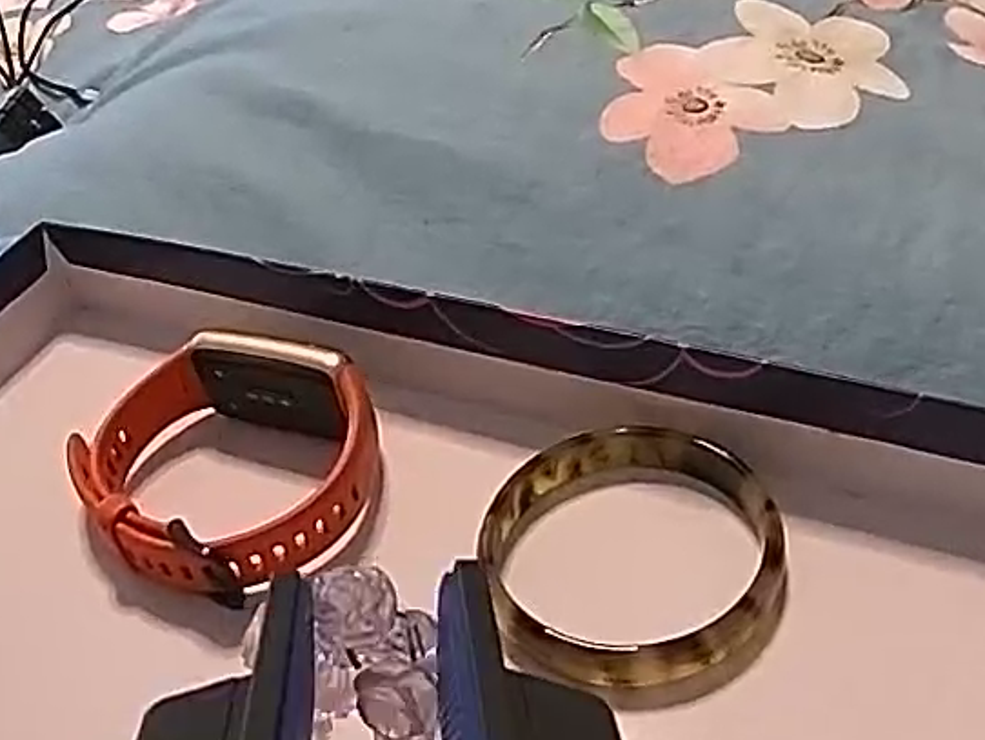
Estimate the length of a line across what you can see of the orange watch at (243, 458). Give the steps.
Physical size ≈ 6.7 cm
Endpoints: (119, 557), (357, 369)
Size in the image = √((357 - 119)² + (557 - 369)²) = 303 px
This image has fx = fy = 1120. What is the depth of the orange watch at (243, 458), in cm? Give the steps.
Distance from the camera = focal length · physical size / size in the image = 1120 · 6.7 / 303 = 24.8 cm
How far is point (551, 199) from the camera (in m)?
0.443
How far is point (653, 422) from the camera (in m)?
0.236
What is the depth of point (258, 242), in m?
0.481
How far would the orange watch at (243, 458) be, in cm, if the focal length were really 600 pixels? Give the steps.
Distance from the camera = focal length · physical size / size in the image = 600 · 6.7 / 303 = 13.3 cm
